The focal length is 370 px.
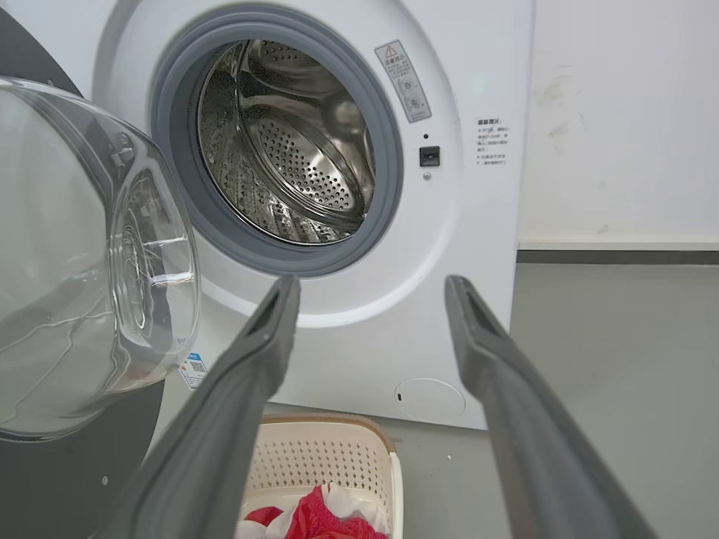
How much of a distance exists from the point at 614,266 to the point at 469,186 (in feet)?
2.673

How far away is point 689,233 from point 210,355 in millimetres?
1149

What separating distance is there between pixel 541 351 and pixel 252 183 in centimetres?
72.1

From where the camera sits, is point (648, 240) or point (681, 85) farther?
point (648, 240)

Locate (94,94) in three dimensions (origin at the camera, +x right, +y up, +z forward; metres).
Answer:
(-0.332, 0.219, 0.460)

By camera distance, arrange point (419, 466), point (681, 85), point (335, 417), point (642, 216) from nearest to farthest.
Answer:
1. point (335, 417)
2. point (419, 466)
3. point (681, 85)
4. point (642, 216)

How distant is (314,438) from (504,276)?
35.5 centimetres

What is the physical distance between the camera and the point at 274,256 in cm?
56.4

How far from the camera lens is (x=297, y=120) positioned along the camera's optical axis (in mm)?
809

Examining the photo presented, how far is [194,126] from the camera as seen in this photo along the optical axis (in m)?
0.534

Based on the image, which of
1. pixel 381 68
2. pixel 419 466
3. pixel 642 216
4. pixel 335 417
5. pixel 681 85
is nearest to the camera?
pixel 381 68

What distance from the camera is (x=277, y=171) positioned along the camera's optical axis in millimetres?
884

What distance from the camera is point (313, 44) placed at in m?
0.378

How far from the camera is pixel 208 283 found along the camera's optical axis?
0.599m

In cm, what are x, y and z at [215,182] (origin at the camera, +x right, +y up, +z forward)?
(-22.9, 13.7, 58.9)

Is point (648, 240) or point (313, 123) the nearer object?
point (313, 123)

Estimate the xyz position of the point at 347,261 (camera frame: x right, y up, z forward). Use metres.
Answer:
(-0.019, 0.011, 0.516)

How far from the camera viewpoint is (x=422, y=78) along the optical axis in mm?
372

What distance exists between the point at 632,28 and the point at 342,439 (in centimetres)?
96.2

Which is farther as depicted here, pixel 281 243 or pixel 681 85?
pixel 681 85

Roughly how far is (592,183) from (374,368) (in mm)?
738

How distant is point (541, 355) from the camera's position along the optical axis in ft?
2.508

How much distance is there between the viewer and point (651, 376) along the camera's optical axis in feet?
2.225
